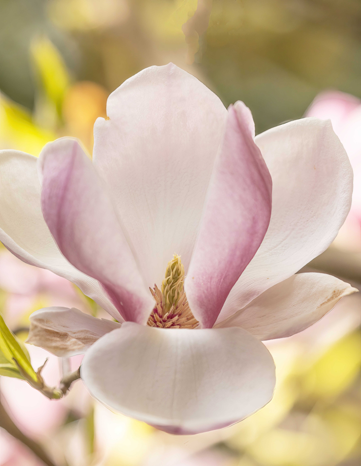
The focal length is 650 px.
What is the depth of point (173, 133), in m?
0.248
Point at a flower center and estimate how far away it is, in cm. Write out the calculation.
Location: (172, 300)
Edge pixels: (171, 327), (175, 254)
Span in pixels = √((175 - 171)² + (327 - 254)²) = 73 px
Real span ≈ 2.9 cm
Depth = focal length × real span / span in pixels = 650 × 2.9 / 73 = 25.8 cm
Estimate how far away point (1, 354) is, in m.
0.260
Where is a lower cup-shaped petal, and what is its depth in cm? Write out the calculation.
Location: (180, 375)
Edge pixels: (80, 369), (274, 382)
Span in pixels = √((274 - 80)² + (382 - 369)²) = 194 px
Real span ≈ 6.0 cm
Depth = focal length × real span / span in pixels = 650 × 6.0 / 194 = 20.1 cm
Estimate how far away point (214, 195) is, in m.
0.206
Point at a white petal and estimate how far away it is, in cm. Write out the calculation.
Location: (160, 160)
Edge pixels: (152, 286), (164, 67)
Span in pixels = √((164 - 152)² + (286 - 67)²) = 219 px
Real span ≈ 8.4 cm
Depth = focal length × real span / span in pixels = 650 × 8.4 / 219 = 24.9 cm
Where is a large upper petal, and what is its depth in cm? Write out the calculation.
Location: (229, 217)
Edge pixels: (205, 326), (250, 111)
Span in pixels = √((250 - 205)² + (326 - 111)²) = 220 px
Real span ≈ 7.0 cm
Depth = focal length × real span / span in pixels = 650 × 7.0 / 220 = 20.7 cm
